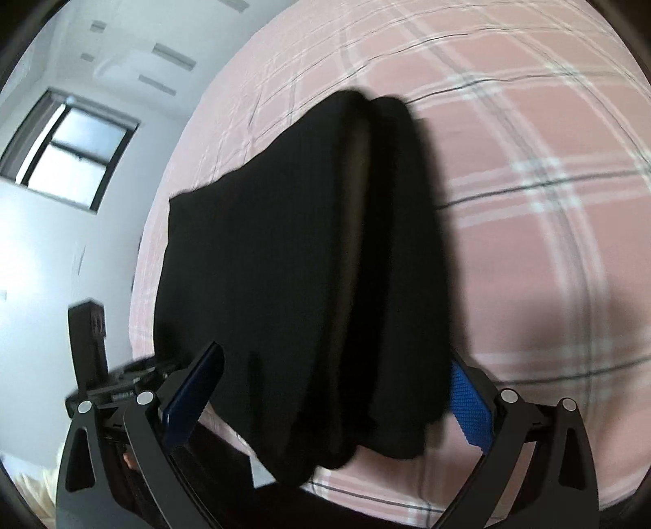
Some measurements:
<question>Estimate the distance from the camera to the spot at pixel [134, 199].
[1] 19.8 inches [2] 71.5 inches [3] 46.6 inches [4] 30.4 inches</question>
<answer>[2]</answer>
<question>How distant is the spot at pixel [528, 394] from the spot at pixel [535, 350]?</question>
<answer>0.8 inches</answer>
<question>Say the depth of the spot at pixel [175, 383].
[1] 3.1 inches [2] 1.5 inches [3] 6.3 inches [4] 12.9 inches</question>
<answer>[1]</answer>
